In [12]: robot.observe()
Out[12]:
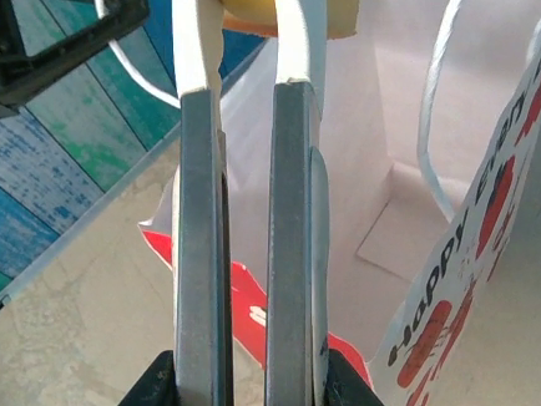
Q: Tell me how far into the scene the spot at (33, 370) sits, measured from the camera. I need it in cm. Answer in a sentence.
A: The spot at (33, 370) lies at roughly 48.1 centimeters from the camera.
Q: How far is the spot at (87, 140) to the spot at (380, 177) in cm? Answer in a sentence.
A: Measured in 3D, the distance from the spot at (87, 140) to the spot at (380, 177) is 35.5 centimeters.
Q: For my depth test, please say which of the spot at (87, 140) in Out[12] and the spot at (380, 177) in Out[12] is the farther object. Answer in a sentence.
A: For the spot at (87, 140) in Out[12] versus the spot at (380, 177) in Out[12], the deeper object is the spot at (87, 140) in Out[12].
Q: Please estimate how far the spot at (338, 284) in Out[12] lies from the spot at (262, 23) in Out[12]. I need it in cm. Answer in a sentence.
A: Between the spot at (338, 284) in Out[12] and the spot at (262, 23) in Out[12], the distance is 35.1 centimeters.
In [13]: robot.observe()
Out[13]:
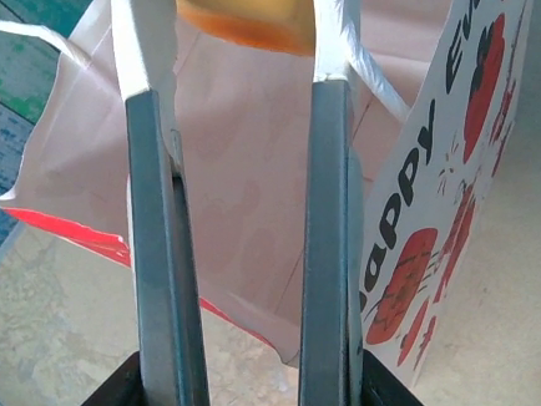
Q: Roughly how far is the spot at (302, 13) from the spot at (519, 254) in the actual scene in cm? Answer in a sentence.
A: The actual distance between the spot at (302, 13) and the spot at (519, 254) is close to 28.1 centimeters.
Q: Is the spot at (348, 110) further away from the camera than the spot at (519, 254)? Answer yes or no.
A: No.
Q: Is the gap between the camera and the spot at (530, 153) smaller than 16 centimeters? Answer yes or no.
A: No.
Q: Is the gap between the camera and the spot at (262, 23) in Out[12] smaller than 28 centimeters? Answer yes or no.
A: Yes.
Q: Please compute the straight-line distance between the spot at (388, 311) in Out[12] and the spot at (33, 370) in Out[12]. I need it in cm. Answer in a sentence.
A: The spot at (33, 370) in Out[12] lies at a distance from the spot at (388, 311) in Out[12] of about 35.7 centimeters.
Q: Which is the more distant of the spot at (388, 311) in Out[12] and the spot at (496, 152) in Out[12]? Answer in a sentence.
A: For the spot at (388, 311) in Out[12] versus the spot at (496, 152) in Out[12], the deeper object is the spot at (388, 311) in Out[12].
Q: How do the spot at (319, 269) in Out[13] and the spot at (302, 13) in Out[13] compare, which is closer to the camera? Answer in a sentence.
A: Of the two, the spot at (319, 269) in Out[13] and the spot at (302, 13) in Out[13], the one nearest the camera is the spot at (319, 269) in Out[13].
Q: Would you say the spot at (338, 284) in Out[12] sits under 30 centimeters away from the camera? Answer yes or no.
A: No.
